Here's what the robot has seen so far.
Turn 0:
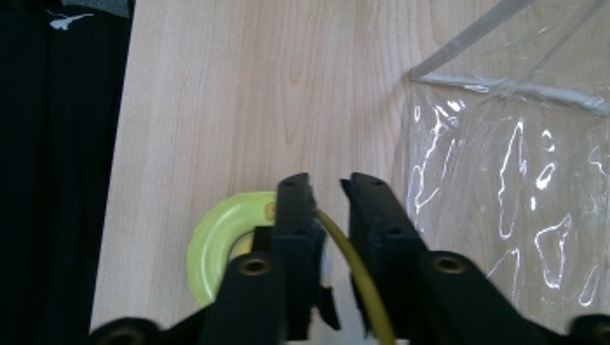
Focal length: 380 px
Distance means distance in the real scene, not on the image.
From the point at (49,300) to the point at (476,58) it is 41.4 cm.
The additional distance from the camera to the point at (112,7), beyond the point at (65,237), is 67.2 cm.
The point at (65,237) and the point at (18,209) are 4.1 cm apart.
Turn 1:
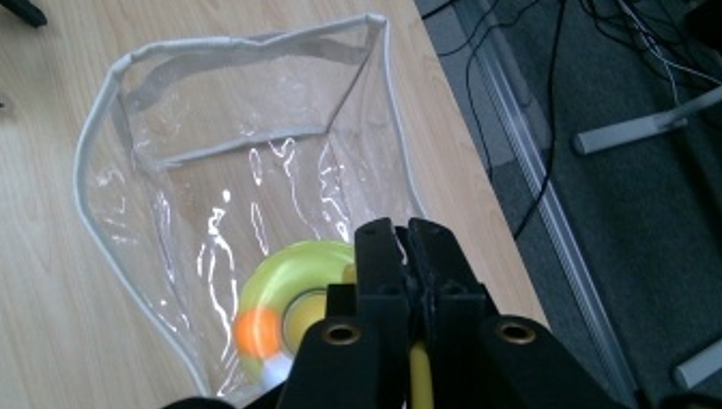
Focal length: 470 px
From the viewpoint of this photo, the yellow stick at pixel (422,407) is 7.1 cm away.
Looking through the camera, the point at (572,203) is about 143.9 cm away.
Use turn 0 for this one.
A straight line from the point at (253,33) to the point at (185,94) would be 7.4 cm long.
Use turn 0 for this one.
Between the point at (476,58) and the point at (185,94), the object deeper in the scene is the point at (476,58).
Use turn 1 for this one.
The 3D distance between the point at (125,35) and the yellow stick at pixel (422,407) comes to 53.0 cm.
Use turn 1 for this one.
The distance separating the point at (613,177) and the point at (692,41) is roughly 75.1 cm.
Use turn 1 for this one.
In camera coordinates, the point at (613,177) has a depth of 151.5 cm.
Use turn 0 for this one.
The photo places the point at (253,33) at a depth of 30.3 cm.
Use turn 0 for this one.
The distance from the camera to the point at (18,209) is 28.5 cm.
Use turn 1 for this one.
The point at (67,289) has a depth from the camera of 41.4 cm.
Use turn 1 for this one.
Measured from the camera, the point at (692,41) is 179.5 cm away.
